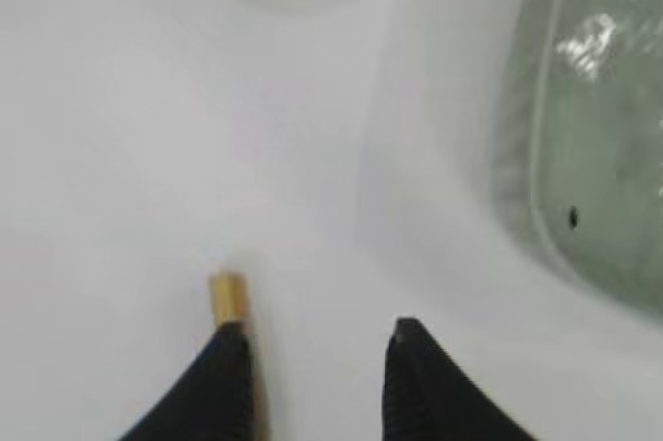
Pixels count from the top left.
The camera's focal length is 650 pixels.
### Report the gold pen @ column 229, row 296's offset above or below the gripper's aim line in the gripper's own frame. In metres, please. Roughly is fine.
down by 0.07 m

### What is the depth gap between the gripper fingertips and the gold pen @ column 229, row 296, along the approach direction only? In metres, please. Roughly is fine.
0.12 m

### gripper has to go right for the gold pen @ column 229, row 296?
nope

